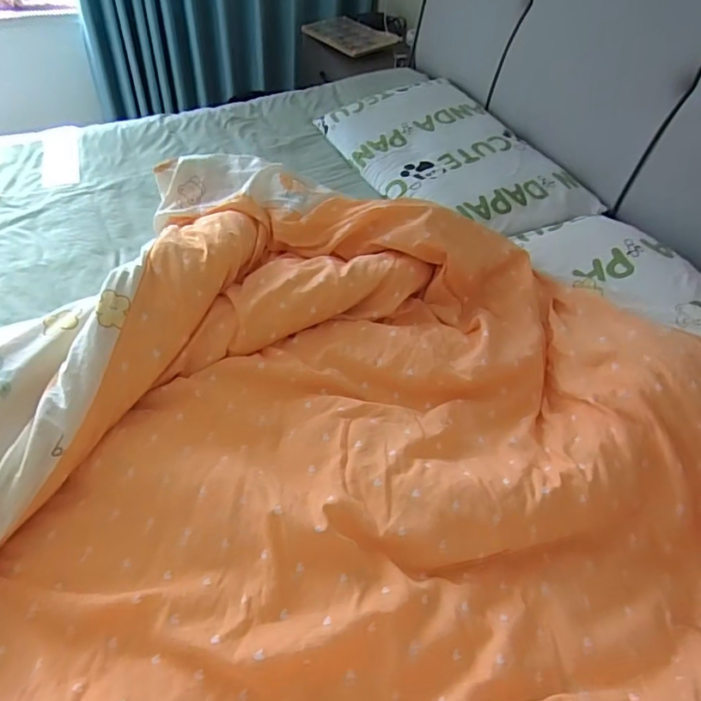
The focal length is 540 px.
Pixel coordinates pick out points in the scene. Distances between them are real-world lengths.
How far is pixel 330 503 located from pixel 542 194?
0.845 meters

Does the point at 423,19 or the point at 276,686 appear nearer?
the point at 276,686

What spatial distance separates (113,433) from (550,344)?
68.1 centimetres

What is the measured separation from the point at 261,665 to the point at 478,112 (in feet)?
4.191

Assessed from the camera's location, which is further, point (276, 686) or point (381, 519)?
point (381, 519)

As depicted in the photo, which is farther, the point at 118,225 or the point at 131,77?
the point at 131,77

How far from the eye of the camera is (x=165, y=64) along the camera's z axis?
1.904 metres

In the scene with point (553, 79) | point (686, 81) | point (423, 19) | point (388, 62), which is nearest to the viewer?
point (686, 81)

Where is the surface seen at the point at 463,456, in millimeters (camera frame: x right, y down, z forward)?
(163, 153, 773)

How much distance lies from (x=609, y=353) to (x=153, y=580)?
69.9 centimetres

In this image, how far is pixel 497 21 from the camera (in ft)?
4.334

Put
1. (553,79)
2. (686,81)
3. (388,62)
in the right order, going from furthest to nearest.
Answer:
(388,62)
(553,79)
(686,81)

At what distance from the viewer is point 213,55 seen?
1951mm

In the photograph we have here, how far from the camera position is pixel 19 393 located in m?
0.694

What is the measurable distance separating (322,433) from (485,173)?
74.5cm

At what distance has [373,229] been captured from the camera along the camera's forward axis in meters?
0.949

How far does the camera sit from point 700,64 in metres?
0.967

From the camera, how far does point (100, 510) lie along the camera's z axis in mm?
684

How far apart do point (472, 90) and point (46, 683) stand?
1490 millimetres

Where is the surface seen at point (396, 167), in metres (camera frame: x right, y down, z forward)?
(0.107, -0.429, 1.251)

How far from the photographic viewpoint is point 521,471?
2.368ft

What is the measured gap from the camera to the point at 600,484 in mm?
708

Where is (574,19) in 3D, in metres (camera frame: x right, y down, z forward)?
(0.488, -0.722, 1.168)
